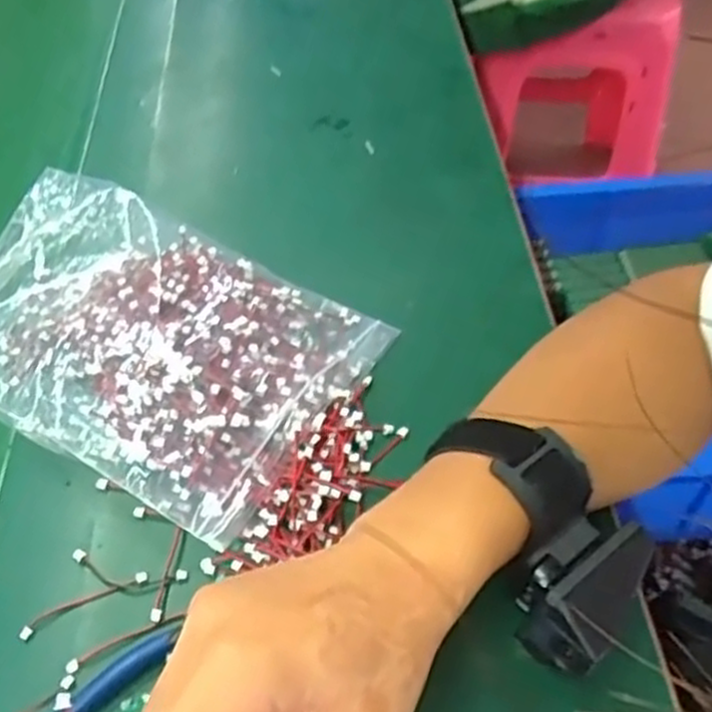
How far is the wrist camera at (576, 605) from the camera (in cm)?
30.2
